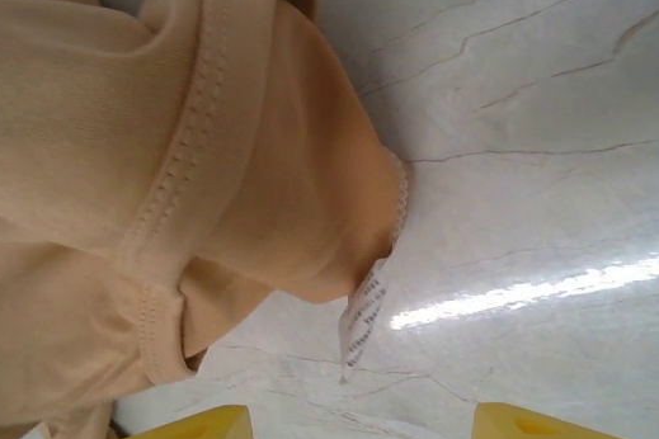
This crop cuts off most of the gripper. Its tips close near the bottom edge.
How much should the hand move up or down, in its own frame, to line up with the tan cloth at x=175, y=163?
Up by 0.048 m
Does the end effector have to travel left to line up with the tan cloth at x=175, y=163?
Yes
